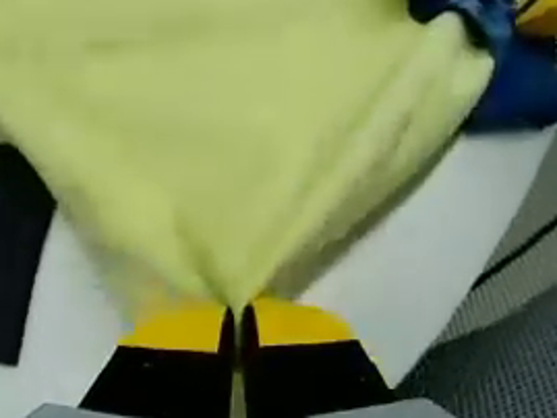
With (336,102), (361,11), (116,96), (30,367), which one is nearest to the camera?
(30,367)

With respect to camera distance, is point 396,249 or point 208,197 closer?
point 208,197

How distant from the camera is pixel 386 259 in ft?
0.63

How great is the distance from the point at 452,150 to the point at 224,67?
12.8cm

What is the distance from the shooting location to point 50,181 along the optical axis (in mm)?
149

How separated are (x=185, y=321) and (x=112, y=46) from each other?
13.1 cm

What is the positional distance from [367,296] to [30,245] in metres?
0.14

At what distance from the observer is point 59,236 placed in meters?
0.15

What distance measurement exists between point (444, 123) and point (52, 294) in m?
0.19

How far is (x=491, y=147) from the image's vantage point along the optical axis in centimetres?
23.2

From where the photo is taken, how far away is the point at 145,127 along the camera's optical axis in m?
0.16

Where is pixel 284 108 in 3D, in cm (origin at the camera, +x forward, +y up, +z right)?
(18.7, 4.3, 0.3)

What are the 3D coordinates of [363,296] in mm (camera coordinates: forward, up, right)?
(185, -39, 37)

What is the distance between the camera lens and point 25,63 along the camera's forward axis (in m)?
0.16

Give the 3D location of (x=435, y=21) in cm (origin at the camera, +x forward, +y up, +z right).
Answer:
(21.9, 9.9, 9.1)

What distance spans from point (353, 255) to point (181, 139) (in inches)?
3.45

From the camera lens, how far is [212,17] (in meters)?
0.19

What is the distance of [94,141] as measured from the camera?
0.16m

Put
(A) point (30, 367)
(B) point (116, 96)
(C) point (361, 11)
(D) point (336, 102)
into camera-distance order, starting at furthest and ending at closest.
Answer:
(C) point (361, 11), (D) point (336, 102), (B) point (116, 96), (A) point (30, 367)

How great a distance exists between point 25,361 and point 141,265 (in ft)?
0.20

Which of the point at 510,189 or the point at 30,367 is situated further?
the point at 510,189

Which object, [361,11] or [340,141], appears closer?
[340,141]

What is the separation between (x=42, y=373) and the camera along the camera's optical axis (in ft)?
0.46
